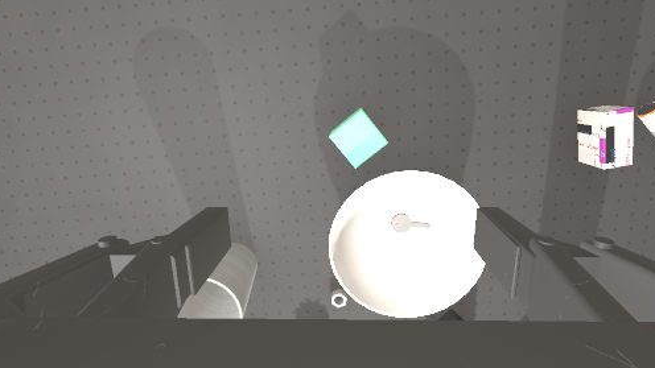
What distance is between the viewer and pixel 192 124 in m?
0.414

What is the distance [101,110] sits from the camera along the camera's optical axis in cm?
41.7

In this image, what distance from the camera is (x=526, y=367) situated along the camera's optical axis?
0.139 ft

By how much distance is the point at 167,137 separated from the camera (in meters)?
0.421

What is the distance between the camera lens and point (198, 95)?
0.404m

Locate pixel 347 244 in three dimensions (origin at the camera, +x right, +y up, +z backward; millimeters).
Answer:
(25, -72, -416)

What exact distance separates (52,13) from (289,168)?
31.2 centimetres

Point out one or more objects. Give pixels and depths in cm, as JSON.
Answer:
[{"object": "bowl", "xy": [410, 256], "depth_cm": 43.6}, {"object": "key", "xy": [406, 223], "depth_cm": 42.1}, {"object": "box", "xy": [605, 136], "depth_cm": 34.2}, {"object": "cup", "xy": [231, 278], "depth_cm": 36.9}, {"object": "nut", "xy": [338, 301], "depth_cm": 46.3}, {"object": "block", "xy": [358, 137], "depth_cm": 36.0}]

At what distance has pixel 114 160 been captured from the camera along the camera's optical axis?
1.420 feet

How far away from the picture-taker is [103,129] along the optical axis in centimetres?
42.3

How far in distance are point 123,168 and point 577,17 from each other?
1.804 ft

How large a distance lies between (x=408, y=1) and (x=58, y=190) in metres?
0.479

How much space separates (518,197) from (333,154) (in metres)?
0.231

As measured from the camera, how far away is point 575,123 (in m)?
0.383

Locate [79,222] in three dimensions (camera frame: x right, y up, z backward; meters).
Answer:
(-0.317, -0.048, -0.459)
